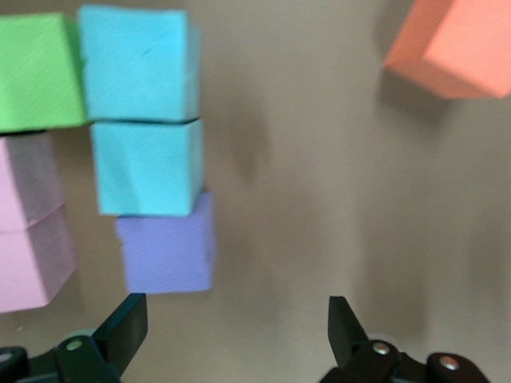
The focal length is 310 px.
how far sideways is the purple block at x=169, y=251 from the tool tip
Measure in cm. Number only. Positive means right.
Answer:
-5
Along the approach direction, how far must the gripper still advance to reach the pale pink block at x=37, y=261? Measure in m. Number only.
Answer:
0.05
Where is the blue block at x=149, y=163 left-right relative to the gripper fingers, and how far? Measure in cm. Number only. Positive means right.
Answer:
-6
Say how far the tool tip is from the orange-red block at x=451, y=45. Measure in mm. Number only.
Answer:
196
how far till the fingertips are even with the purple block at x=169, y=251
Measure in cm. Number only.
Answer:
5
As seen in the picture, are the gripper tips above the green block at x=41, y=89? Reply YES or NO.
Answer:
NO
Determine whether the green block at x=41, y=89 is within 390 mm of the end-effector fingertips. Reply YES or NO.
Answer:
YES
